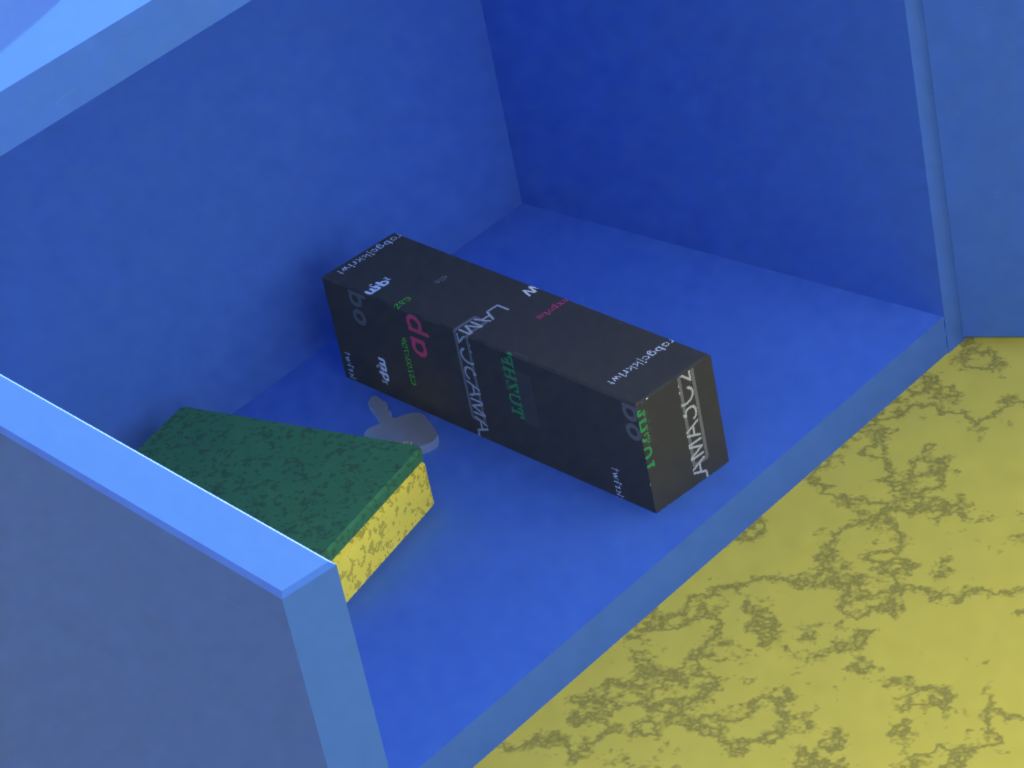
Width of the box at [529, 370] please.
Roughly 6.1 centimetres
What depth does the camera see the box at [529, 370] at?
Roughly 116.5 centimetres
